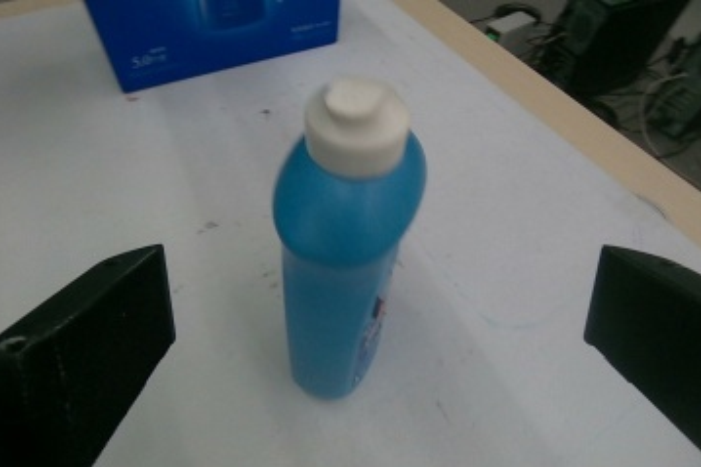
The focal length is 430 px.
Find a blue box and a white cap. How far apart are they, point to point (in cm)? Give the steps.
Blue box: at (170, 40), depth ~ 40.1 cm
White cap: at (356, 112), depth ~ 11.2 cm
Offset in the image plane ~ 22.5 cm
Depth offset = 40.1 - 11.2 = 28.9 cm
Total distance = sqrt(offset in the image plane**2 + depth offset**2) = sqrt(22.5**2 + 28.9**2) = 36.6 cm
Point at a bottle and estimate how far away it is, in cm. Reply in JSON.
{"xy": [352, 174], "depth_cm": 12.4}
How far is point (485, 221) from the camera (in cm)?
34.3
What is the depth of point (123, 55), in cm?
39.1
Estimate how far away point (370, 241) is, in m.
0.13
